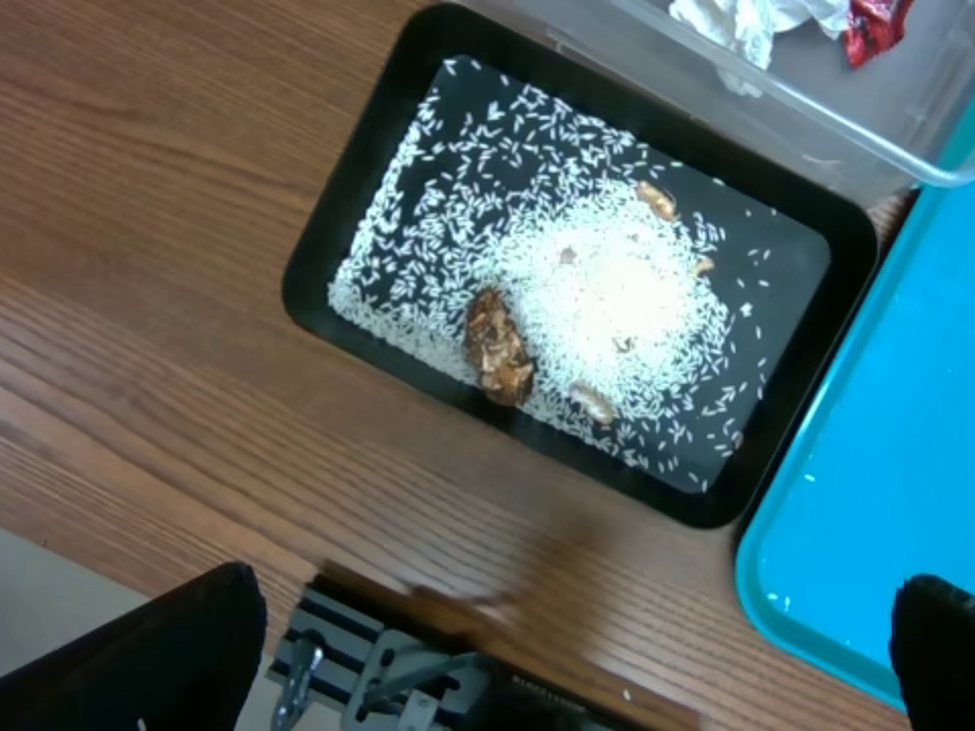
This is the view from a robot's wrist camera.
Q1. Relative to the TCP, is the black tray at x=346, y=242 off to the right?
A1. Nope.

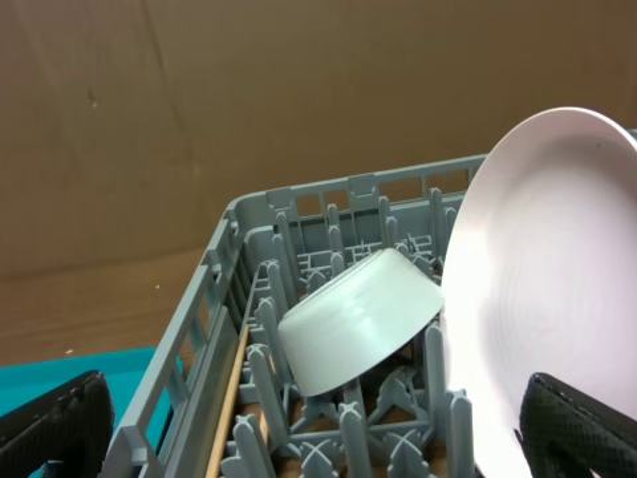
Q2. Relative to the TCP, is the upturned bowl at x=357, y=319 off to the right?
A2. Yep.

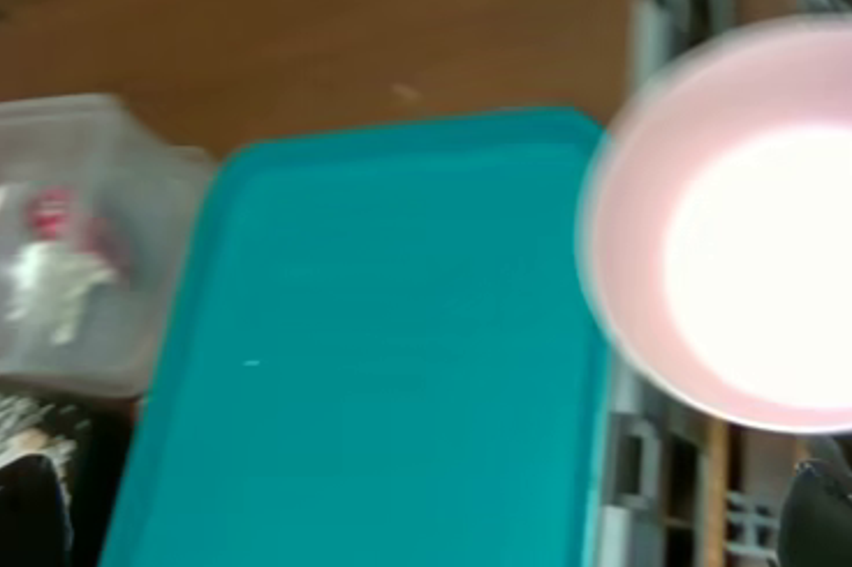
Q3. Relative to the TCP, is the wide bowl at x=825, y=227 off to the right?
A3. Yep.

